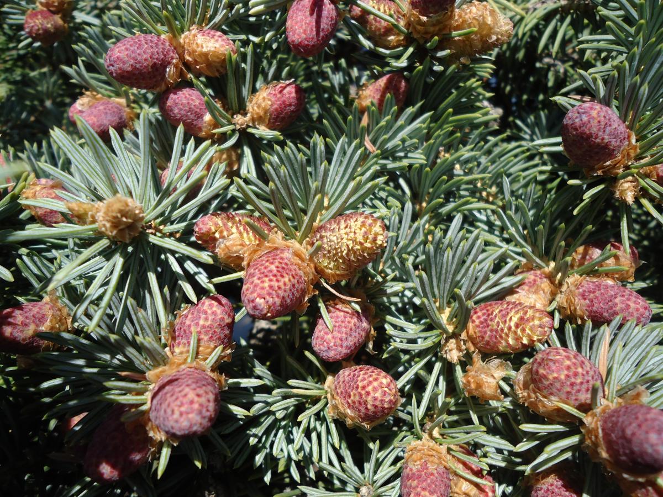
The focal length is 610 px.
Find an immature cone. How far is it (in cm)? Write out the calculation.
Pixel: (600, 301)
Edges: (559, 295), (651, 309)
Size in pixels = sqrt((651 - 559)**2 + (309 - 295)**2) = 93 px
Physical size ~ 2.1 cm
Depth = focal length * physical size / size in pixels = 610 * 2.1 / 93 = 13.8 cm
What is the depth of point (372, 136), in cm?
15.2
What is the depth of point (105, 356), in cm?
13.0
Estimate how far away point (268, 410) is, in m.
0.15
